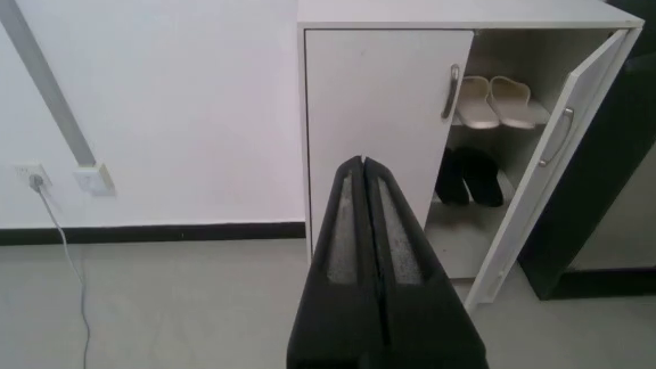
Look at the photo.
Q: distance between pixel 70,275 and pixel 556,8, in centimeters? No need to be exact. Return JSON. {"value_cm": 130}
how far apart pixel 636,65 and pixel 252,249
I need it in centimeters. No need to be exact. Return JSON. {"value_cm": 101}
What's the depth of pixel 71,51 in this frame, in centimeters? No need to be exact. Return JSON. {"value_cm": 77}
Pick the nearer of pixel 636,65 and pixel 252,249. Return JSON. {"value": "pixel 636,65"}
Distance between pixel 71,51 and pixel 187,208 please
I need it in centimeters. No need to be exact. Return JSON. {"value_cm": 47}
